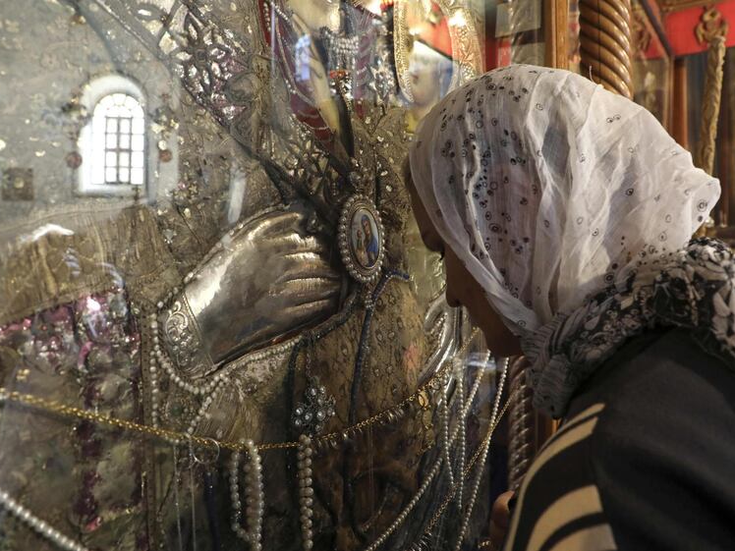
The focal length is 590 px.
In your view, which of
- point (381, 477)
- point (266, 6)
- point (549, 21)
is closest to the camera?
point (266, 6)

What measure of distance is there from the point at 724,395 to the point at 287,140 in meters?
0.59

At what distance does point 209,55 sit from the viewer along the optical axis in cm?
69

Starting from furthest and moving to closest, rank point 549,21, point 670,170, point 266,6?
point 549,21
point 266,6
point 670,170

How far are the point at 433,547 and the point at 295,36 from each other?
0.96 metres

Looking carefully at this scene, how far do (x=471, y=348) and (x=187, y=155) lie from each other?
0.81 m

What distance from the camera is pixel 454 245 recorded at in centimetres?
74

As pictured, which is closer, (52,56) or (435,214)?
(52,56)

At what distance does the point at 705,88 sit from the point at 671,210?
3029mm

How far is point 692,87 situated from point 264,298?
3510mm

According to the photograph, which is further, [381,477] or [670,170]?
[381,477]

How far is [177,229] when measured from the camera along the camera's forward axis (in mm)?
657

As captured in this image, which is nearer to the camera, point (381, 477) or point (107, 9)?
point (107, 9)

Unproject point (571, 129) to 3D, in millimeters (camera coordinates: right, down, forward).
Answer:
(223, -160, 648)

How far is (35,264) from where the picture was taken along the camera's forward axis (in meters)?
0.53

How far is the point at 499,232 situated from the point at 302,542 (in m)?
0.51

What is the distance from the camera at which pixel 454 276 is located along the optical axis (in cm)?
82

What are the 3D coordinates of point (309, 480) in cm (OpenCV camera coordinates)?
(-8, 29, 82)

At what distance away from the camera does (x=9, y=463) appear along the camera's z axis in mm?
515

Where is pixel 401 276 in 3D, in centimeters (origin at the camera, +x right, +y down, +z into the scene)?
(6, 0, 107)

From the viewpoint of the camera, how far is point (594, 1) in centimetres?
146

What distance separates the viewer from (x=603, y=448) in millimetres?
432

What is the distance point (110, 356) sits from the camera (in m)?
0.59
